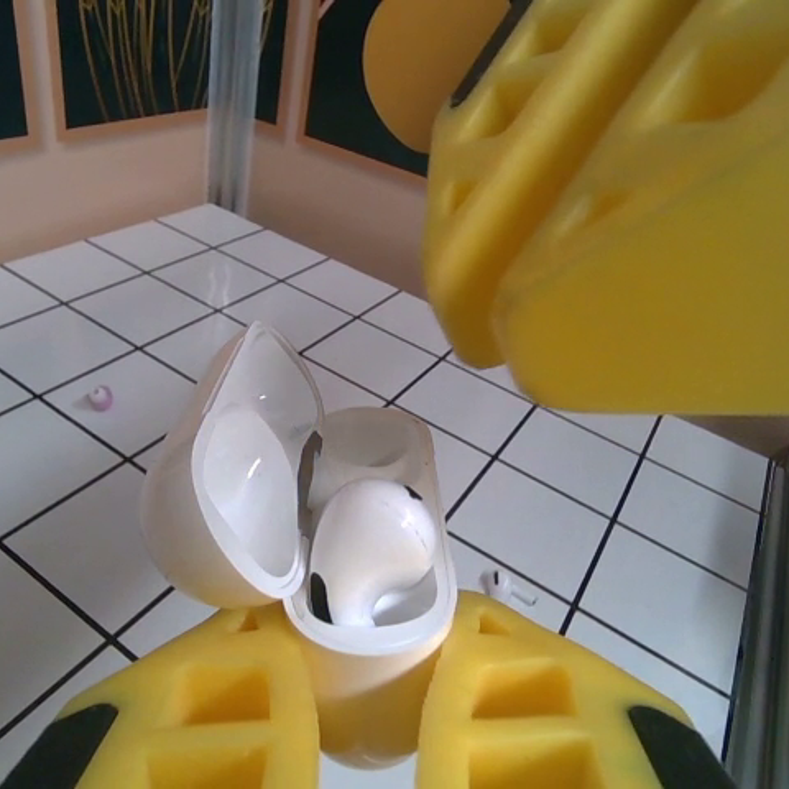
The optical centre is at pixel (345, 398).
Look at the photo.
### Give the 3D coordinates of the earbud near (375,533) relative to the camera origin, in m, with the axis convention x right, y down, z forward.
0.004, 0.016, 0.076

